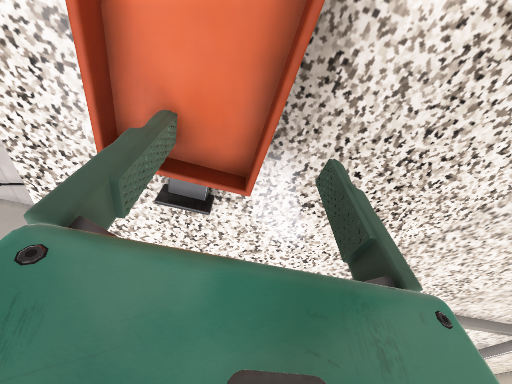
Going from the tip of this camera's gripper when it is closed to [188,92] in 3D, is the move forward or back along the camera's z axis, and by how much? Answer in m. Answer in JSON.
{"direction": "back", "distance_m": 0.023}

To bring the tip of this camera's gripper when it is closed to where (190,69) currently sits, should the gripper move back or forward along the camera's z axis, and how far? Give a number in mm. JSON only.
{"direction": "back", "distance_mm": 31}

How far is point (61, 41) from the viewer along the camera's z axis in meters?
0.130

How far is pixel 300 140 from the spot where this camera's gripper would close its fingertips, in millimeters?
48

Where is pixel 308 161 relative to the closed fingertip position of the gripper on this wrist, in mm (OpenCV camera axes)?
(48, 1, 39)

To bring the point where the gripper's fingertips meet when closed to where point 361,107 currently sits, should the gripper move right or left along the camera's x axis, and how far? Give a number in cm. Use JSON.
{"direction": "right", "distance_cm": 7.9}

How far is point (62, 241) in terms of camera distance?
0.041 metres

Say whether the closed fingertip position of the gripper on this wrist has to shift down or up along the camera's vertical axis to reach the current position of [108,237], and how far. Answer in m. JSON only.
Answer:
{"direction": "down", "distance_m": 0.038}

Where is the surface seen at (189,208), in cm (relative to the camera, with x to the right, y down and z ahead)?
(-6.0, 1.5, 18.6)

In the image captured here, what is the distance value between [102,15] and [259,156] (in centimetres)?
10.2

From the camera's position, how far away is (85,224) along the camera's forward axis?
6.1 cm

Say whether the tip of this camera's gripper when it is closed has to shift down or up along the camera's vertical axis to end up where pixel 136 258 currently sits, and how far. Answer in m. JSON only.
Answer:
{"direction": "down", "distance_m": 0.042}

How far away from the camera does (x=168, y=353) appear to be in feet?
0.108

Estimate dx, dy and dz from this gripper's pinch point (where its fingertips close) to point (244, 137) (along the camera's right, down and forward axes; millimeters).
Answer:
(-6, -8, -6)

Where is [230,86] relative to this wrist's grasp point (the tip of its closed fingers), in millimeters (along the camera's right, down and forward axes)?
(-13, -32, -26)

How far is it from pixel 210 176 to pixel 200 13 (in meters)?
0.087

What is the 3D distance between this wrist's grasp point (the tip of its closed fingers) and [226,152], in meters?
0.019

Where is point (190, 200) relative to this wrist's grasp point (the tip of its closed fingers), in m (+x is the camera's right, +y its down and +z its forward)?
(-0.060, 0.036, 0.049)

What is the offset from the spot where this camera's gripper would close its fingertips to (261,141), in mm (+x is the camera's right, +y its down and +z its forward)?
(5, -2, -19)

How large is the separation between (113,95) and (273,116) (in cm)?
9.6
